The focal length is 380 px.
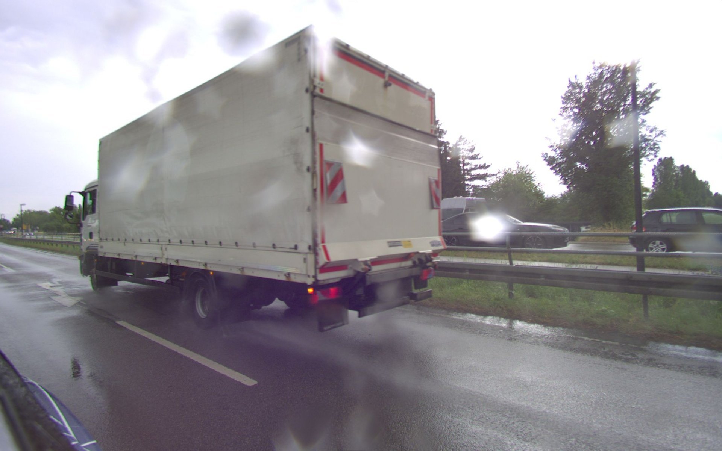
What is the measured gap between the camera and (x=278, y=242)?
4.09 meters

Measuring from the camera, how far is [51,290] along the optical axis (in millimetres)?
9344

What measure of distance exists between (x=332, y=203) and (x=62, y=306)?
675 cm

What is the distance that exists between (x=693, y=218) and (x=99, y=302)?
1562 cm

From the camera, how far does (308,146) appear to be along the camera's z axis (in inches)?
147

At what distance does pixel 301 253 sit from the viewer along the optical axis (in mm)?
3830

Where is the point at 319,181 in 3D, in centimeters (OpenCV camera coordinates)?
(-35, -41, 367)

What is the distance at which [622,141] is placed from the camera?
25537 mm

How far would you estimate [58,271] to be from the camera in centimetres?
1430

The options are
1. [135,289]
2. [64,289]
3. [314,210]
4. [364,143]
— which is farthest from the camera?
[64,289]

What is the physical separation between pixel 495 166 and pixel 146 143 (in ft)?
19.4

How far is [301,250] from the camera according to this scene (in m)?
3.84

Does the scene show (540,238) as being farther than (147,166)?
No

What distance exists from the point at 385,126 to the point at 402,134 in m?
0.20

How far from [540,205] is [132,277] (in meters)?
7.65

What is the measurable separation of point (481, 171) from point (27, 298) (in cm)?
1006

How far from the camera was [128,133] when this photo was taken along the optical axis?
6966 mm

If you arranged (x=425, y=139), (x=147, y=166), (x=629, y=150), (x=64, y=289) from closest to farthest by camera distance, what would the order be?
(x=425, y=139)
(x=147, y=166)
(x=64, y=289)
(x=629, y=150)

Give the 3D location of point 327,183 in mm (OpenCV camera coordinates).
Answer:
(-267, -376, 3589)

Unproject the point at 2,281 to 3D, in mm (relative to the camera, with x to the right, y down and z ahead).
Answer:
(-10892, 1705, 11561)

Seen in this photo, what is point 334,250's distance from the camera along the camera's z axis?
3.54m

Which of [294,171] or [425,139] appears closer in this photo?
[425,139]
